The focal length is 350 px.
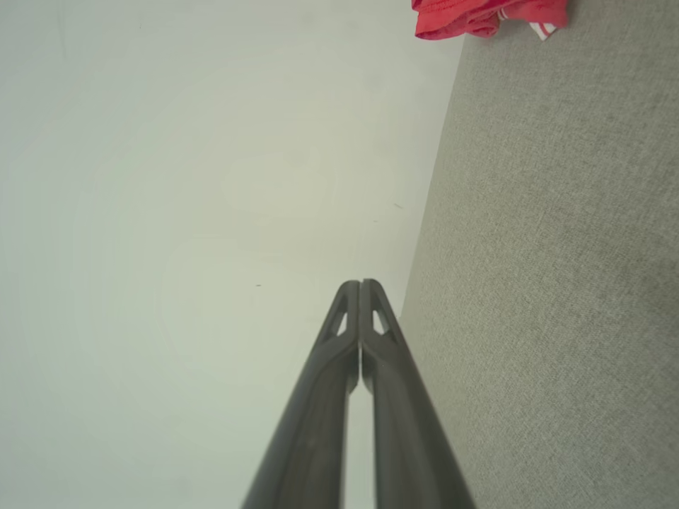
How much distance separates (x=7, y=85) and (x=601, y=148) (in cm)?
68.1

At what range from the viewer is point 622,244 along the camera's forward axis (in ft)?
0.460

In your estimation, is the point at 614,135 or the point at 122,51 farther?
the point at 122,51

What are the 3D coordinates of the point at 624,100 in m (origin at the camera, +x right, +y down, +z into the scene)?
(0.128, -0.070, 0.147)

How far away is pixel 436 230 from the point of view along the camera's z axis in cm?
36.9

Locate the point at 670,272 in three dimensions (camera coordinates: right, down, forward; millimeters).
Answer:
(126, 6, 119)

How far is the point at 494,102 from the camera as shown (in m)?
0.269

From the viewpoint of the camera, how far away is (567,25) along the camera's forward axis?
7.49 inches

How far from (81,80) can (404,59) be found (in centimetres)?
45.0

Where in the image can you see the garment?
(487, 16)

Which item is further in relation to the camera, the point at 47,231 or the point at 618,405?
the point at 47,231

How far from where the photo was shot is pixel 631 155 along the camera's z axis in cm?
14.1

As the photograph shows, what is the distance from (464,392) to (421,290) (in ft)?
0.496

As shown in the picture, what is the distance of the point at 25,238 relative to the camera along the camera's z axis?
1.924 feet

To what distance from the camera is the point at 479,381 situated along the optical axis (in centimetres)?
23.8

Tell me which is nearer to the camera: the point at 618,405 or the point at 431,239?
the point at 618,405

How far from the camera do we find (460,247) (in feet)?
0.973

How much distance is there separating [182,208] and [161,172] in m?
0.063
